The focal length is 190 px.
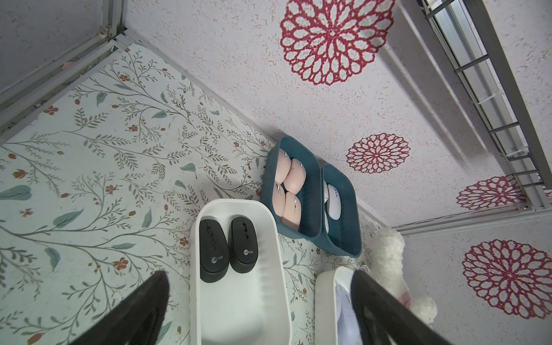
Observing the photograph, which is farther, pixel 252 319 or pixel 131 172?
pixel 252 319

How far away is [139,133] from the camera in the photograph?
0.357 m

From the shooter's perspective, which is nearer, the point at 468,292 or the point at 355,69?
the point at 355,69

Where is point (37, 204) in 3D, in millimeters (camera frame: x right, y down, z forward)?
(-289, 40, 246)

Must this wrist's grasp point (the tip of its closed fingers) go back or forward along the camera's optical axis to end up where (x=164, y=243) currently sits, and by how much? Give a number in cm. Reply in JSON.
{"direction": "forward", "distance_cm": 21.9}

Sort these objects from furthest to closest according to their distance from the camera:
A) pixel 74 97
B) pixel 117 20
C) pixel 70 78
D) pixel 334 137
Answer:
pixel 334 137
pixel 117 20
pixel 70 78
pixel 74 97

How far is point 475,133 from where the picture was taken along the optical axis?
493 mm

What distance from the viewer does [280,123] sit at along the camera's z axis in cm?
58.5

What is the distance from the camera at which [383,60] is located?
0.411m

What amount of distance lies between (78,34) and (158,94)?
0.182 metres

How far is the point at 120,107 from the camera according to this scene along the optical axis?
1.160ft

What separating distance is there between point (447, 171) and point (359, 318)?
74.4 centimetres

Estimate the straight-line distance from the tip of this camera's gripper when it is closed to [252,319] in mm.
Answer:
325

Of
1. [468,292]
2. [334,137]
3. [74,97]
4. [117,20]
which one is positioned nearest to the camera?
[74,97]

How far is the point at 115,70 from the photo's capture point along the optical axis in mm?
375

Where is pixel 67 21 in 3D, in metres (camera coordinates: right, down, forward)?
(-0.356, -0.256, 0.351)

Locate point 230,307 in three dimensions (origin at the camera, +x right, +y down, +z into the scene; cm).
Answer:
(-5.6, 22.3, 33.5)

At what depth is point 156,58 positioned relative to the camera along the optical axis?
0.444 meters

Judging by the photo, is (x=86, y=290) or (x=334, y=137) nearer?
(x=86, y=290)

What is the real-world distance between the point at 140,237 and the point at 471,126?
2.508ft

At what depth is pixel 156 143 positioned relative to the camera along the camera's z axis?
36.9 cm

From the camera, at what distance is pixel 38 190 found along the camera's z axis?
0.251 m

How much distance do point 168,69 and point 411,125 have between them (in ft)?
2.058

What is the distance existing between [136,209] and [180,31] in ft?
1.254

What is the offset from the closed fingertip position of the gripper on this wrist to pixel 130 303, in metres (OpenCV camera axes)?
(-0.049, -0.004, -0.023)

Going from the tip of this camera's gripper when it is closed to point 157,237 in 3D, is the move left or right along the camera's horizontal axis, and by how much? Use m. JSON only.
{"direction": "left", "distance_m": 0.169}

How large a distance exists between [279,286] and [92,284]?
279 millimetres
